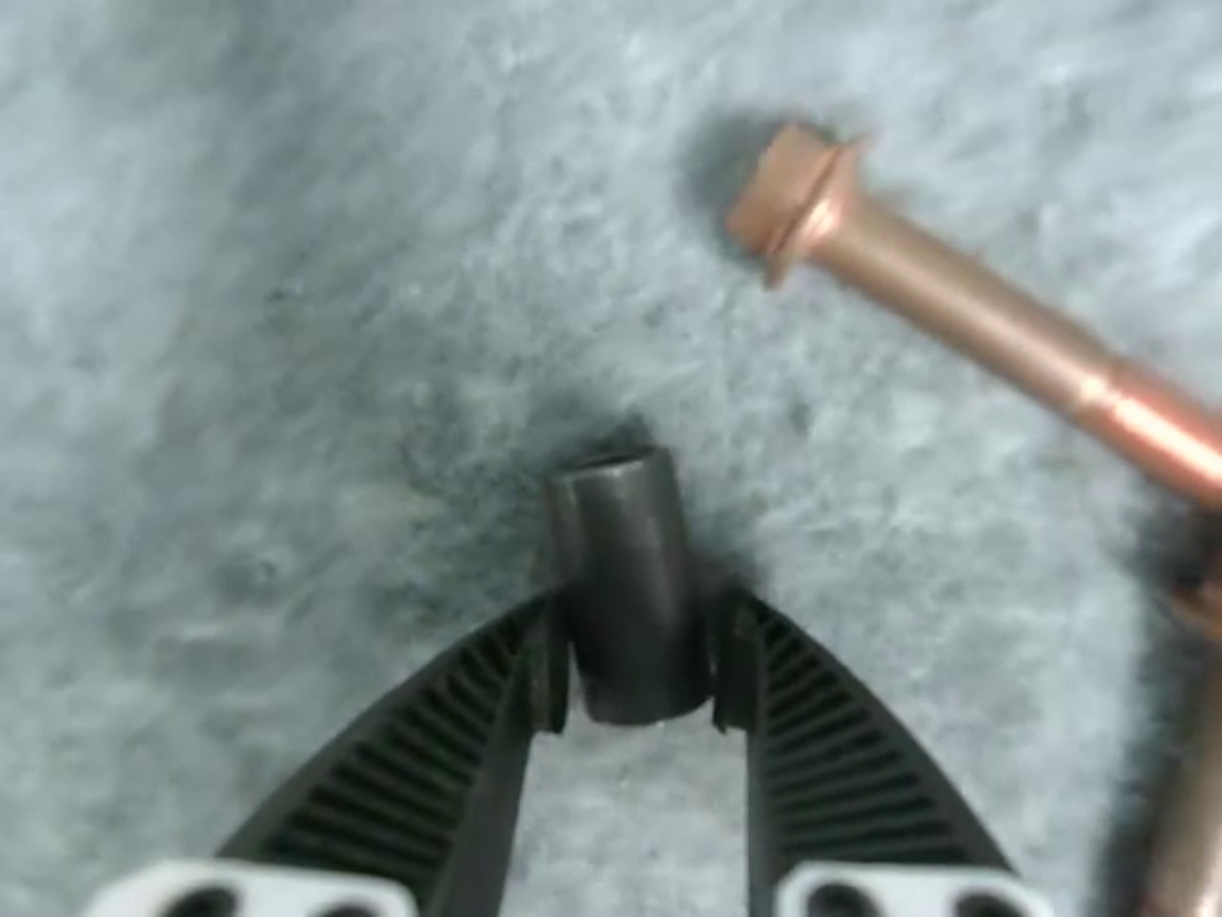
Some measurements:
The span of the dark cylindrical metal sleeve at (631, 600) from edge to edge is 0.017 meters.
